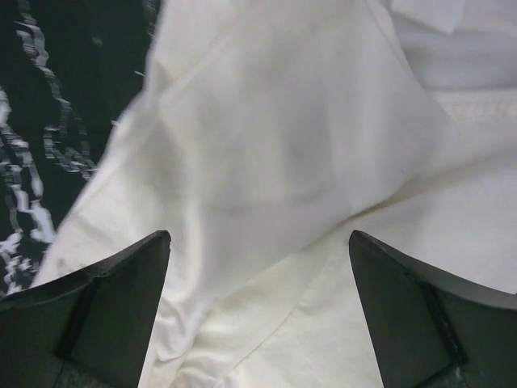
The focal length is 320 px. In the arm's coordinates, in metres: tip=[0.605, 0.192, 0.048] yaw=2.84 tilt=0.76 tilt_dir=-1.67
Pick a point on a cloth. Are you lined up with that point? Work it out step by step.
Cloth: at (284, 129)
Going straight down, the gripper lands at: (270, 222)
Gap right in the picture: about 0.007 m
Gap up in the picture: about 0.054 m
Picture right, in the arm's axes = (cos(yaw), sin(yaw)) = (cos(2.84), sin(2.84)) = (-0.955, 0.297)
Picture up, in the arm's axes = (-sin(yaw), cos(yaw)) = (-0.297, -0.955)
Move = gap right * picture right + gap up * picture up = 0.007 * (-0.955, 0.297) + 0.054 * (-0.297, -0.955) = (-0.023, -0.049) m
Target = tip + move = (0.605, 0.192) + (-0.023, -0.049) = (0.582, 0.143) m
Length of the move = sqrt((-0.023)^2 + (-0.049)^2) = 0.054 m
Lined up (within 0.02 m)? 0.054 >= 0.02, so no
